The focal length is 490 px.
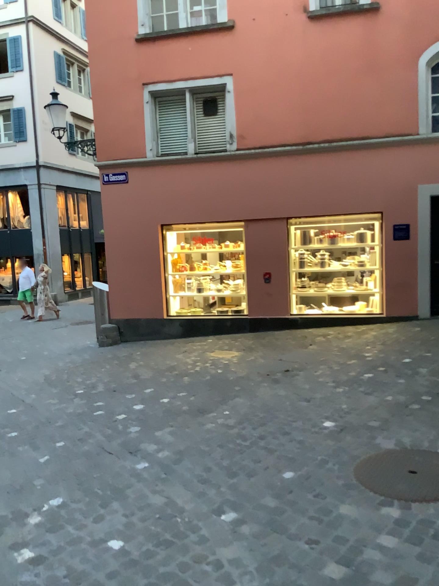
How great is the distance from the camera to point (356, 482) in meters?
2.99

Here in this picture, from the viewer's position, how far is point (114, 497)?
10.1 ft

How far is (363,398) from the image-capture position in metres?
4.53

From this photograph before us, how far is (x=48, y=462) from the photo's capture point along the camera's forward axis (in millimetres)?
3791

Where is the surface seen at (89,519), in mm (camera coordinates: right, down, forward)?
(-748, 1346, 2818)

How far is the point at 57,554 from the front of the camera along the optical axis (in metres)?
2.49

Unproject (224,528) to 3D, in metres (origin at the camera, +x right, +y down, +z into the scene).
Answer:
(0.03, 1.30, 2.61)

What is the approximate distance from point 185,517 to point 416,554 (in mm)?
1215

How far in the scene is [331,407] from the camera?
4391mm

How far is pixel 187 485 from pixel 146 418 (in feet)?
5.24

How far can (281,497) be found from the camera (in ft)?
9.51

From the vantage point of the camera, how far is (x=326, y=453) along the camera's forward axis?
3453mm

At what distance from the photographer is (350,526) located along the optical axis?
2.53 meters

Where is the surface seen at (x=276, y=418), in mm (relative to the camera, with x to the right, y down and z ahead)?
(507, 1153, 4250)
